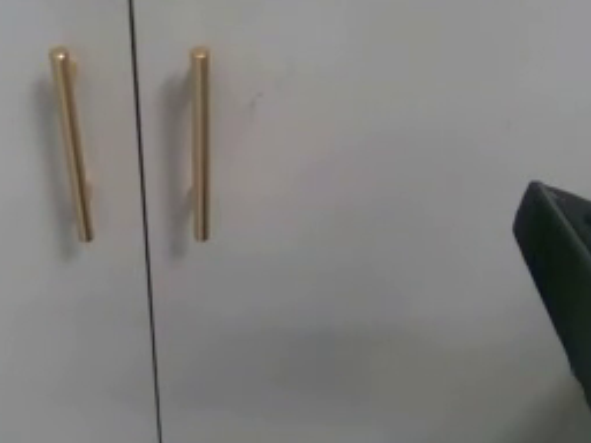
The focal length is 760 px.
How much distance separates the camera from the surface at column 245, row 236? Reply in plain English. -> Seen from the camera, the surface at column 245, row 236 lies at a depth of 0.541 metres.
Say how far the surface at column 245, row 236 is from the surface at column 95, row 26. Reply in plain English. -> Going straight from the surface at column 245, row 236 to the surface at column 95, row 26 covers 0.196 metres.
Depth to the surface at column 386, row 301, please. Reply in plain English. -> The scene depth at the surface at column 386, row 301 is 0.609 metres.
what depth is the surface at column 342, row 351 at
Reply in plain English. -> The depth of the surface at column 342, row 351 is 0.653 metres.
